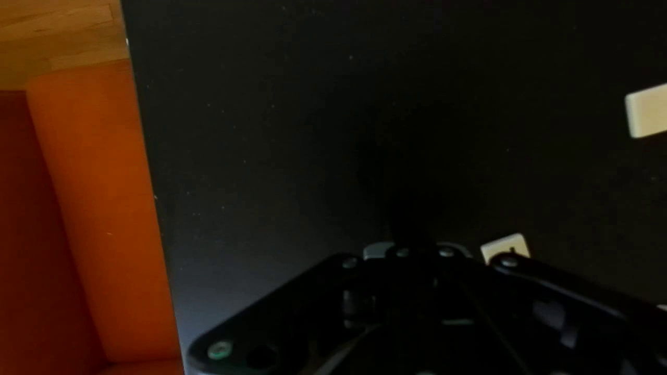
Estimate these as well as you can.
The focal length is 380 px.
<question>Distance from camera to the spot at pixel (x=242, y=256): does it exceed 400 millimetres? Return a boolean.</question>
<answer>false</answer>
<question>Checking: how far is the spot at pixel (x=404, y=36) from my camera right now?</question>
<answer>Roughly 160 millimetres from the viewpoint.</answer>
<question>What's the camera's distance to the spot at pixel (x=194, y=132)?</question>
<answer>175 millimetres or so.</answer>
